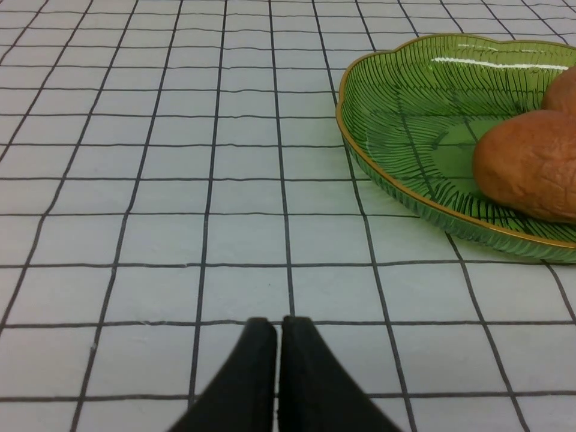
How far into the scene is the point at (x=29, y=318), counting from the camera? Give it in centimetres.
~25.6 cm
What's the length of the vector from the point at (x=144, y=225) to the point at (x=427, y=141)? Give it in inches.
~8.1 in
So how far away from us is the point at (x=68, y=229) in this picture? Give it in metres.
~0.304 m
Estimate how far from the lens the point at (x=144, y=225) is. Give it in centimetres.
~31.1 cm
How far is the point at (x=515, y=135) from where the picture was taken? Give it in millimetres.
~308 mm
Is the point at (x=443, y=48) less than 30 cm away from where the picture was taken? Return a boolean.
false
